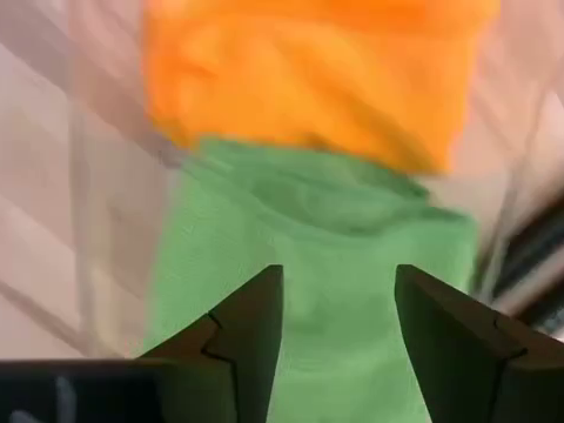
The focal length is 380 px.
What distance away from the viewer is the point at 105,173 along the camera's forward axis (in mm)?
226

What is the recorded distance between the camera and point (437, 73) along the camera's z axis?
181 millimetres

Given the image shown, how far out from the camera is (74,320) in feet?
0.823

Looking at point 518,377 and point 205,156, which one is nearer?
point 518,377

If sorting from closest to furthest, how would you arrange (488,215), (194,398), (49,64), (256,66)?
(194,398), (256,66), (49,64), (488,215)

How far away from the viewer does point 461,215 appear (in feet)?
0.772

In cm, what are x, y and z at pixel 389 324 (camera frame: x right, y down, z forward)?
(7.0, 7.4, 24.2)

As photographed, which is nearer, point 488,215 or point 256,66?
point 256,66

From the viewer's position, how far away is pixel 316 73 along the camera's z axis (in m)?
0.183

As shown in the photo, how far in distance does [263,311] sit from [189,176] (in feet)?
0.530

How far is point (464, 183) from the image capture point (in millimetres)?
233

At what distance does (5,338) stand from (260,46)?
23.9 cm

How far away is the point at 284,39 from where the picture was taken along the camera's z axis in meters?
0.177

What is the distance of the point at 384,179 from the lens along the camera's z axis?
220mm

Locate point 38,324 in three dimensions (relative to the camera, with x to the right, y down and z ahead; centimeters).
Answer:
(-15.3, 7.2, 25.0)

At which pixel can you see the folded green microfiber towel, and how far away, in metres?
[313, 269], 0.237 metres

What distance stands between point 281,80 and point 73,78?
0.114 metres
